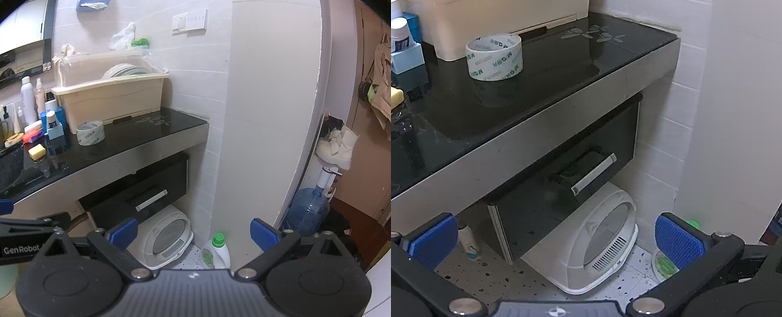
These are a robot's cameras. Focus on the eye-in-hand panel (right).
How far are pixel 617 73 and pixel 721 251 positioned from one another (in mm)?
401

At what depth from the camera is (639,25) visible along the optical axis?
2.104ft

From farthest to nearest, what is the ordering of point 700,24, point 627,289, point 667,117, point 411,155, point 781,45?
point 627,289
point 667,117
point 700,24
point 781,45
point 411,155

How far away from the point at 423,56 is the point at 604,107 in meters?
0.314

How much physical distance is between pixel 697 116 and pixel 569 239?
0.423 m

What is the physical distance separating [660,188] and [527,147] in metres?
0.585

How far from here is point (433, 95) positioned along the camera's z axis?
37.5cm

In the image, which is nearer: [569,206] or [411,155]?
[411,155]

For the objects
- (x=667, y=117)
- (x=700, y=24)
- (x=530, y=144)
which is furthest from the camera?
(x=667, y=117)

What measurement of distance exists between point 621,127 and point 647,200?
0.304 metres

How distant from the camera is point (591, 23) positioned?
0.636 m

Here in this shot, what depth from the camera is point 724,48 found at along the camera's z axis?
1.825ft

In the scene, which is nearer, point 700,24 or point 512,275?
point 700,24

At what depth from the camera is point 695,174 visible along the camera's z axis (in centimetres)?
76.4

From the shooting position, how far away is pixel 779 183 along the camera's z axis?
0.609 m

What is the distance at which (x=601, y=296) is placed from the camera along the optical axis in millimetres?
920

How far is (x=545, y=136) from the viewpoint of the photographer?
0.384m

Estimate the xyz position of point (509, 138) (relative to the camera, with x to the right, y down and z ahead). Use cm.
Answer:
(-8.5, -2.2, 33.4)

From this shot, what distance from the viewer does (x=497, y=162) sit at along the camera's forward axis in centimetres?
33.5

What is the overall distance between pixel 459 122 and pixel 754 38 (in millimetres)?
535

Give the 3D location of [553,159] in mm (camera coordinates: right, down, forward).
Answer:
(-59, 1, 557)

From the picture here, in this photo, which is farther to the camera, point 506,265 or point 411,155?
point 506,265

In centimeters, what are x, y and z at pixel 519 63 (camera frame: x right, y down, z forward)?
(-9.4, -13.5, 42.1)
